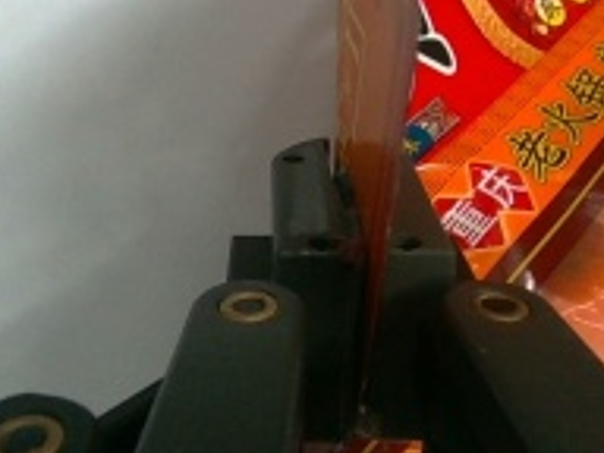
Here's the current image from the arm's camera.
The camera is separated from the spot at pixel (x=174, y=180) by 0.116 meters.
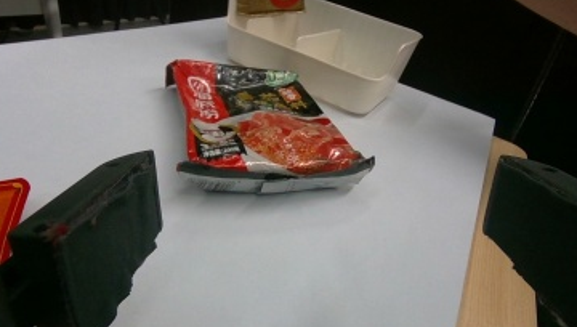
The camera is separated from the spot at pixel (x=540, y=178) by 0.074 meters.
